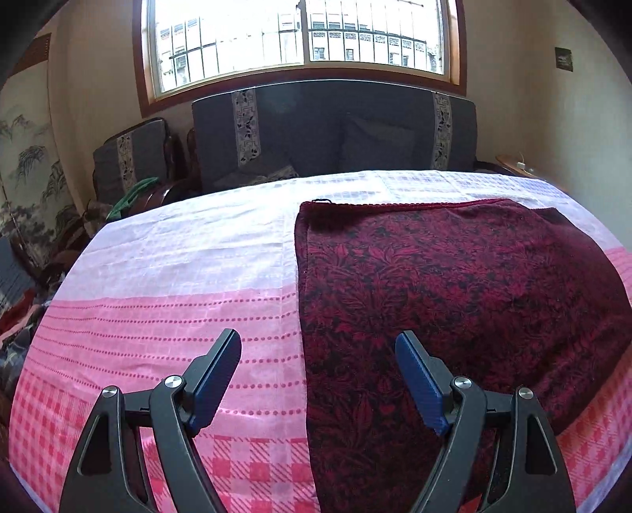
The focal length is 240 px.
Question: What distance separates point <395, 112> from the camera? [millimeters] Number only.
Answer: 968

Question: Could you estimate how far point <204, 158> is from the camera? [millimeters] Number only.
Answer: 1031

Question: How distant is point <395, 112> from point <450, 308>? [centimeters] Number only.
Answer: 118.3

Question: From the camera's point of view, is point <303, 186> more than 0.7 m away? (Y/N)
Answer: N.

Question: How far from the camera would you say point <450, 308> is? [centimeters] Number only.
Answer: 13.2

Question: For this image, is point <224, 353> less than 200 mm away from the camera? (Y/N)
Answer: Y.

